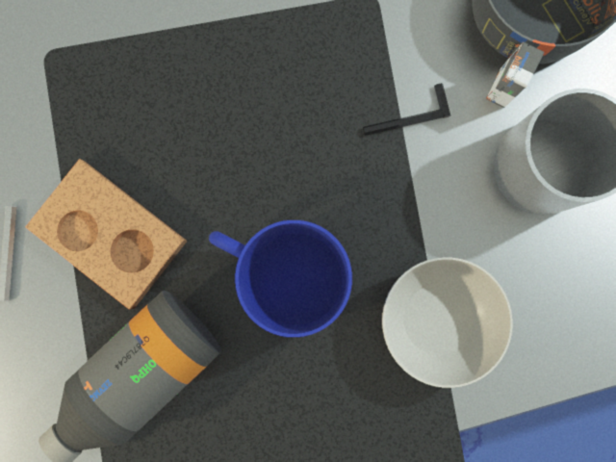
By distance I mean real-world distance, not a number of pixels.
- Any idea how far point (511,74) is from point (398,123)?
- about 9.7 cm
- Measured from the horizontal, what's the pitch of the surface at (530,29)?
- about 0 deg
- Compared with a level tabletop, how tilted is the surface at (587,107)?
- about 90 deg
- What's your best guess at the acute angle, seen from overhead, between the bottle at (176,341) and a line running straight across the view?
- about 43 deg
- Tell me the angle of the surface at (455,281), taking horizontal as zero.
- about 42 deg
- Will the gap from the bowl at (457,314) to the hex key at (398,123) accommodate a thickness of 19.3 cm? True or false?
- false
